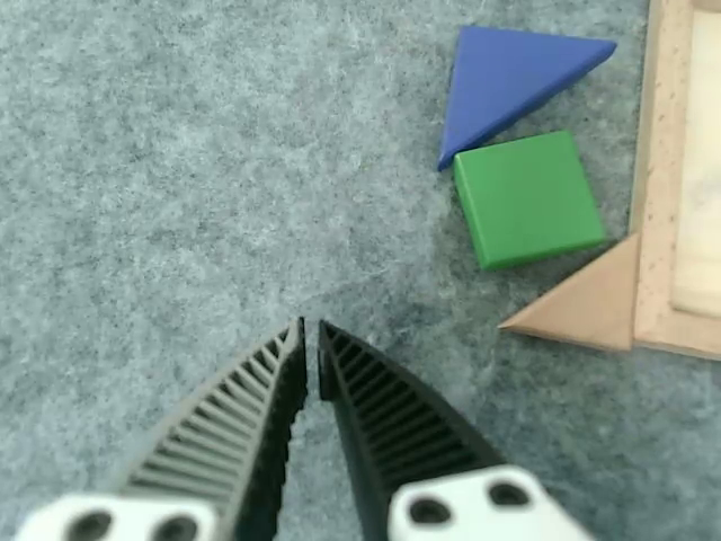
How far is the dark blue triangle at (513,79) away from the tan triangle at (586,308)? Round it. Answer in a sentence.
It's about 7 cm.
Estimate the distance that separates point (291,42) and the green square at (528,200). Round it. Tell me briefly.
Just about 9 cm.
Order the green square at (528,200) and point (10,132) by distance to the camera: which is closest? Answer in a sentence.
The green square at (528,200) is closest.
Depth of the dark blue triangle at (513,79) from the viewer? Round it. Tell me briefly.
Around 16 cm.
Need depth of point (42,132) from the camera. Round it. Tell me briefly.
Around 17 cm.
So is the tan triangle at (586,308) further from the camera than 5.8 cm, would you say? Return a boolean.
true
How far away does point (291,42) sit from the point where this was shot? Round it. Answer in a sentence.
It's 17 cm away.
